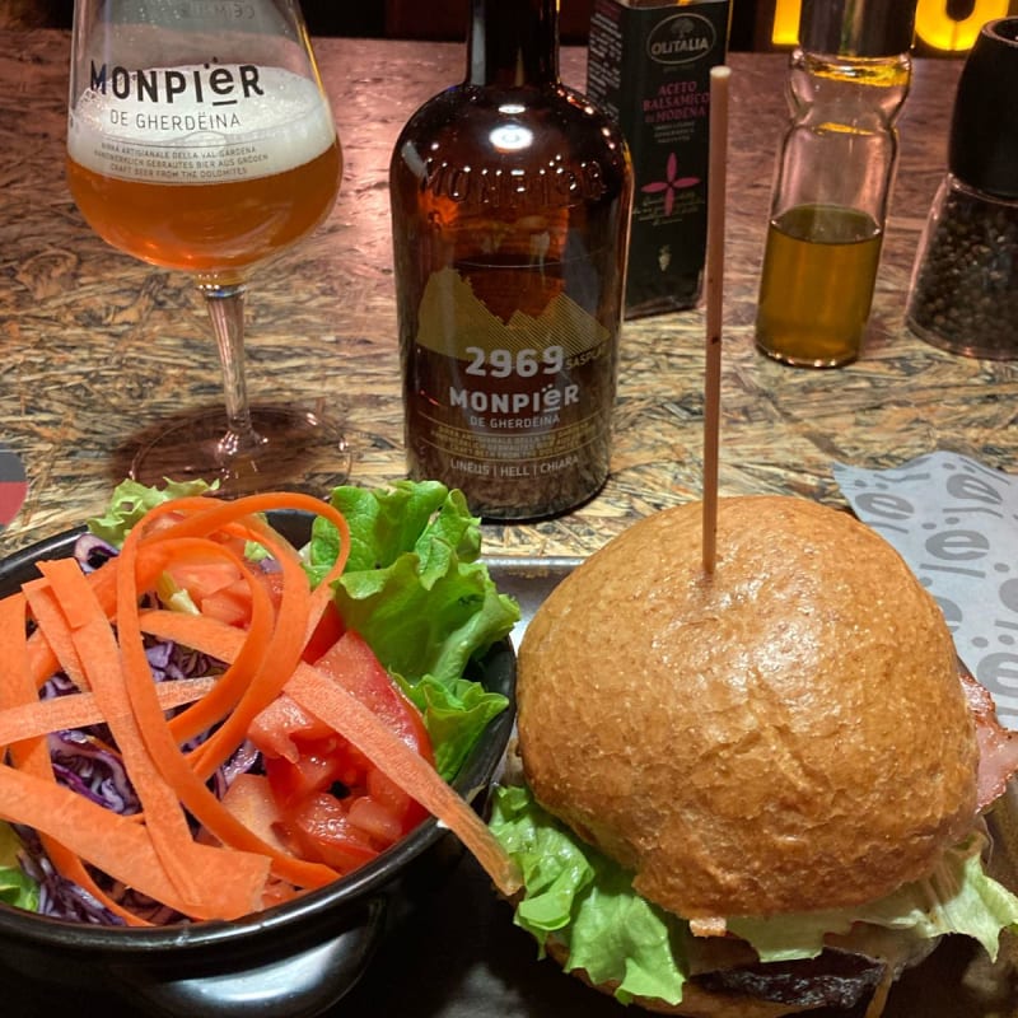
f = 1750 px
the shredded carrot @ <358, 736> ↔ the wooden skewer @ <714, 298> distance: 5.4 inches
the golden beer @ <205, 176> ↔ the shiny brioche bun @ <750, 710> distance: 9.8 inches
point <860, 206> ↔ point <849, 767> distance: 13.3 inches
